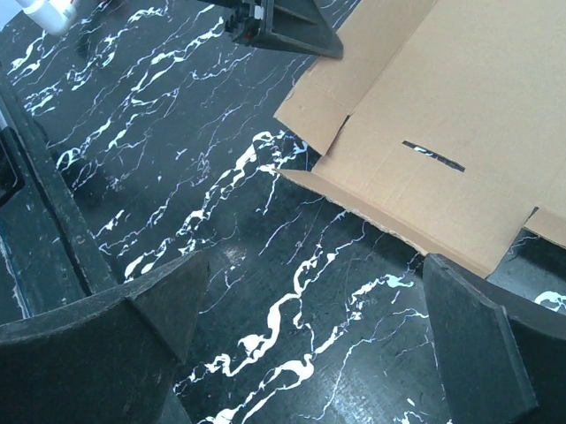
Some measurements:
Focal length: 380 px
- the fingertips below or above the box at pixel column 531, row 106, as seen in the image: below
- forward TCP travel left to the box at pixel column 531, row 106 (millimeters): 190
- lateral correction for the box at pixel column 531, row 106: right
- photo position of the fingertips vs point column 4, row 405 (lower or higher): higher
